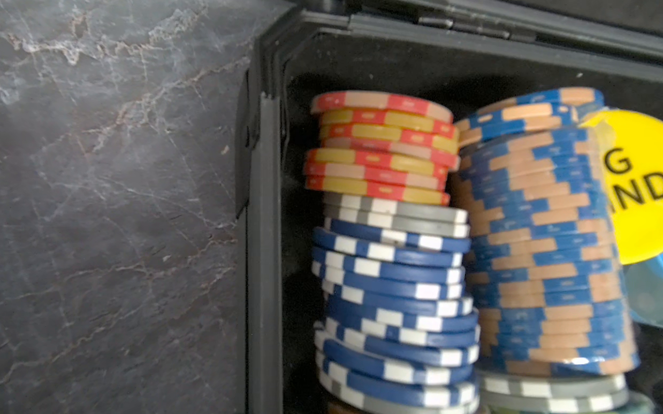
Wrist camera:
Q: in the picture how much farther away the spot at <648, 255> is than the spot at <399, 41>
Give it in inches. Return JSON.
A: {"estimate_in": 1.2}
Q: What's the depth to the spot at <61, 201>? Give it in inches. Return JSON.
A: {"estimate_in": 4.2}
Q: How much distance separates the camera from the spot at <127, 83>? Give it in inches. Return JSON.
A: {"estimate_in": 4.9}
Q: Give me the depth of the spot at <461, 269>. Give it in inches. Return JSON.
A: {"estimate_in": 3.8}
